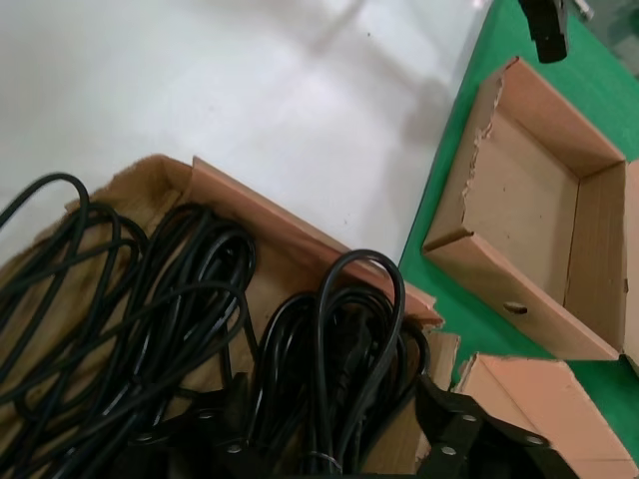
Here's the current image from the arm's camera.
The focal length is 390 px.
Need depth of point (544, 101) from the camera. Give it in centimetres.
=> 42.0cm
Say how far point (604, 255) is from point (541, 317). Give it in centimetres.
=> 13.3cm
What's the distance to point (604, 255) from the camera position? Give it in centimetres.
=> 38.2cm
Answer this for the image: point (541, 317) closer to the camera than point (364, 280)? Yes or no?
=> no
